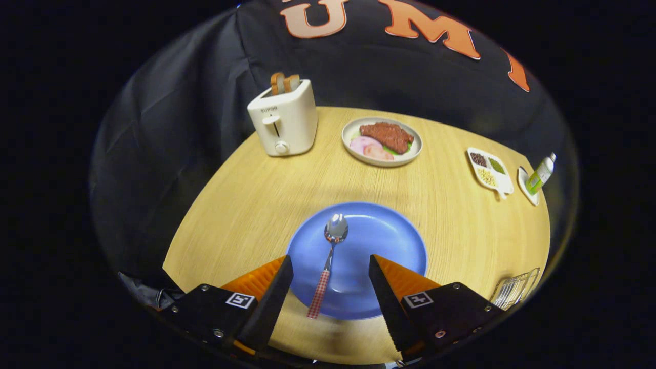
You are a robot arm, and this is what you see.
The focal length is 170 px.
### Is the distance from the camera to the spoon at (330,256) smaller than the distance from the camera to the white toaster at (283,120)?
yes

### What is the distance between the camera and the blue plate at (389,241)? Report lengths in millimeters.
about 241 mm

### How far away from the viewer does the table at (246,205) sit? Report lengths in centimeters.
about 32.1 cm

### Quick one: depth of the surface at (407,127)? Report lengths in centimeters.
about 40.8 cm

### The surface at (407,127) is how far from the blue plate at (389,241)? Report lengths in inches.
about 14.2 in

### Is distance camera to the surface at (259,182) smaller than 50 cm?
yes

